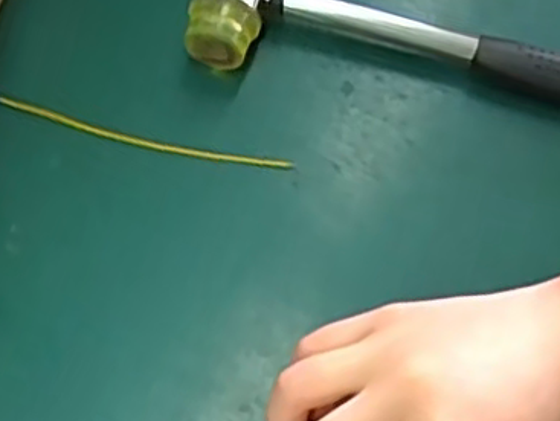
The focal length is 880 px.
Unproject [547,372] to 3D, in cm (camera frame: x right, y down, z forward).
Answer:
(9.1, 5.5, 29.6)

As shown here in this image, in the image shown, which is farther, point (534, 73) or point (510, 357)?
point (534, 73)

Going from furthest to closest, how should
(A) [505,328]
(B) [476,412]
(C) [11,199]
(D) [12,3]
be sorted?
(D) [12,3], (C) [11,199], (A) [505,328], (B) [476,412]

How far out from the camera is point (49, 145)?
372 millimetres

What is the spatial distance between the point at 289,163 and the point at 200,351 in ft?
0.28

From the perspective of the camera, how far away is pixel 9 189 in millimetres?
365

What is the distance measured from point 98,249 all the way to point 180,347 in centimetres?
5.2

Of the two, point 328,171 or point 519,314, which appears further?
point 328,171

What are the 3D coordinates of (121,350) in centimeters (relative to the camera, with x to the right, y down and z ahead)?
(-6.1, 5.4, 34.4)

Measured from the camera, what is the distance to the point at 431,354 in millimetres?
297

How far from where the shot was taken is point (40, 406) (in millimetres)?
334

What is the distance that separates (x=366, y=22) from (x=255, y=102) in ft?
0.19

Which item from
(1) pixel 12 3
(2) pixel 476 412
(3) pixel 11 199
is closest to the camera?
(2) pixel 476 412

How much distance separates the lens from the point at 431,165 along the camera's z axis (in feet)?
1.23

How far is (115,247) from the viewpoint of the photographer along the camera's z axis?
35.7 centimetres

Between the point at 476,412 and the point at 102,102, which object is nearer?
the point at 476,412

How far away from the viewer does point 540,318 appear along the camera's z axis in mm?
315

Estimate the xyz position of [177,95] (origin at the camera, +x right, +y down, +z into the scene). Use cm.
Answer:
(-4.4, -5.0, 38.5)

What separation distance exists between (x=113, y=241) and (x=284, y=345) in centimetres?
8.0

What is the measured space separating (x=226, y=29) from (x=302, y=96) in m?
0.04

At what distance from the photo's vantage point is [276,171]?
37.1cm

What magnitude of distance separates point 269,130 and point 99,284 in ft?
0.32

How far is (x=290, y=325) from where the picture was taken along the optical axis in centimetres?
34.9
